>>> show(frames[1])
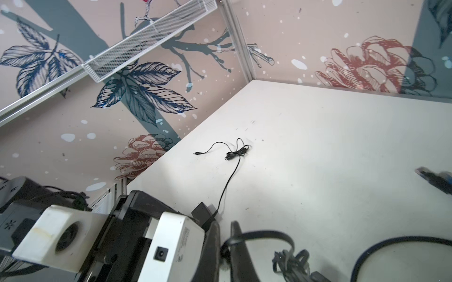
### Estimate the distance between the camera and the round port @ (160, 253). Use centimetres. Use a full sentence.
The range from the camera to the round port @ (160, 253) is 12.7 cm.

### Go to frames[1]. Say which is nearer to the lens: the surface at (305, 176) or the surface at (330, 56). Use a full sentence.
Looking at the surface at (305, 176) and the surface at (330, 56), what sits nearer the lens is the surface at (305, 176).

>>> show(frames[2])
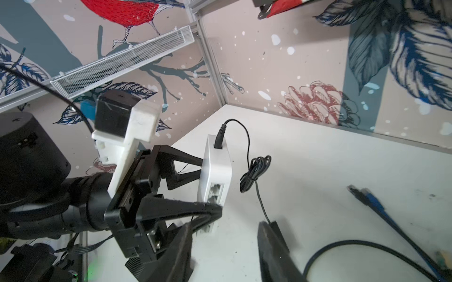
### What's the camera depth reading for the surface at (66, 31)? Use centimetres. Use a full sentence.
The range from the camera to the surface at (66, 31) is 47.5 cm.

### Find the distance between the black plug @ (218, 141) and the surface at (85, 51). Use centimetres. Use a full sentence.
The distance from the black plug @ (218, 141) to the surface at (85, 51) is 61.6 cm.

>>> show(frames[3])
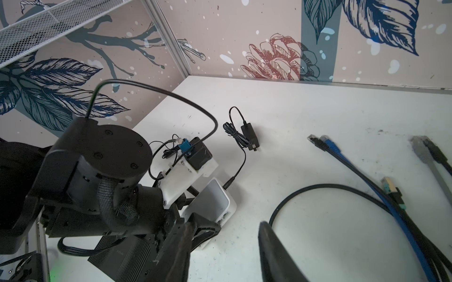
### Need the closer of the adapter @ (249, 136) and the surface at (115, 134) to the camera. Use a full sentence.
In the depth comparison of the adapter @ (249, 136) and the surface at (115, 134), the closer one is the surface at (115, 134).

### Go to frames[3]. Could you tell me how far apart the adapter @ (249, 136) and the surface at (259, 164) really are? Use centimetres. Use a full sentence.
As the crow flies, the adapter @ (249, 136) to the surface at (259, 164) is 5.9 cm.

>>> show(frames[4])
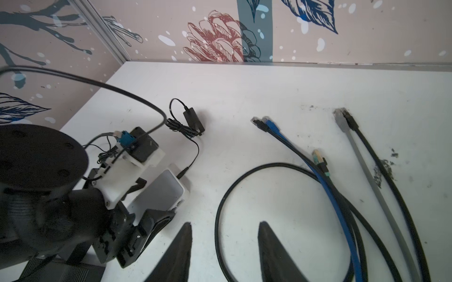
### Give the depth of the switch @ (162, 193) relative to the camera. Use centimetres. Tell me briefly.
The scene depth at the switch @ (162, 193) is 28.2 cm.

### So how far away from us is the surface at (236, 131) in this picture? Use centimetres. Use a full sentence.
The surface at (236, 131) has a depth from the camera of 33.7 cm.

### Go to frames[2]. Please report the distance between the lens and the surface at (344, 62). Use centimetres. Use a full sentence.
The surface at (344, 62) appears at a camera distance of 41.5 cm.

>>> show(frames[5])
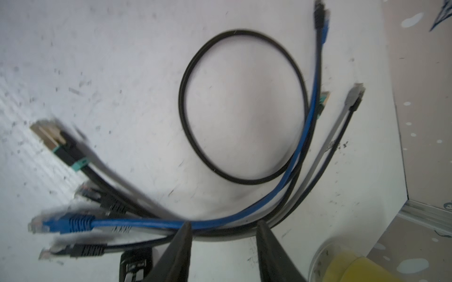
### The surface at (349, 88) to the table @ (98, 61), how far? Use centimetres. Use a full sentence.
In the real scene, the surface at (349, 88) and the table @ (98, 61) are separated by 36.3 cm, point to point.

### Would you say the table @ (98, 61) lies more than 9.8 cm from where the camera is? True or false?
True.

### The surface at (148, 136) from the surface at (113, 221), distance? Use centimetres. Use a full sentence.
The estimated distance from the surface at (113, 221) to the surface at (148, 136) is 7.4 cm.

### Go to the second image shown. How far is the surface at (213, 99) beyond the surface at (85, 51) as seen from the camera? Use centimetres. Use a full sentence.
Taking the surface at (85, 51) as the reference, the surface at (213, 99) is farther away by 35.5 cm.

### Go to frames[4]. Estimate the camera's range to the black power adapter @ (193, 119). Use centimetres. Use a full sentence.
The estimated depth of the black power adapter @ (193, 119) from the camera is 33.8 cm.

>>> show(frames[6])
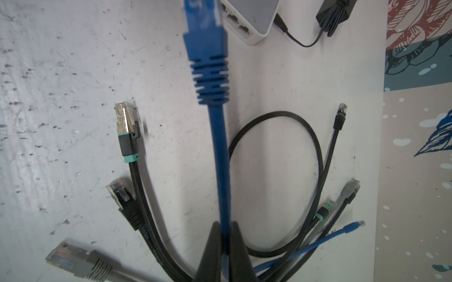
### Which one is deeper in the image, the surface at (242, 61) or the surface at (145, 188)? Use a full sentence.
Ranking the surface at (145, 188) and the surface at (242, 61) by depth, the farther comes out as the surface at (242, 61).

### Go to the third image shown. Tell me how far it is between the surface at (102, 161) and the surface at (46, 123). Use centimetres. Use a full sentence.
The real-world distance between the surface at (102, 161) and the surface at (46, 123) is approximately 60.2 cm.

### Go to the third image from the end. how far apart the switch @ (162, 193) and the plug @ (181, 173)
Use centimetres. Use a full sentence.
The estimated distance from the plug @ (181, 173) to the switch @ (162, 193) is 5.0 cm.

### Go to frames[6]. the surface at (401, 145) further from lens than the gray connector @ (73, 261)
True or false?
True.

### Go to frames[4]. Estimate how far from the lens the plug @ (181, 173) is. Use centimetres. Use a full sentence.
The distance between the lens and the plug @ (181, 173) is 31.3 cm.

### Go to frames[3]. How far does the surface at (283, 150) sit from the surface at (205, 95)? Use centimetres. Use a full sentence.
The surface at (283, 150) lies at a distance from the surface at (205, 95) of about 37.1 cm.

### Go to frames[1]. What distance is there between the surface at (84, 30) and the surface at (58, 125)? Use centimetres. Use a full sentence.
In the real scene, the surface at (84, 30) and the surface at (58, 125) are separated by 29.2 cm, point to point.

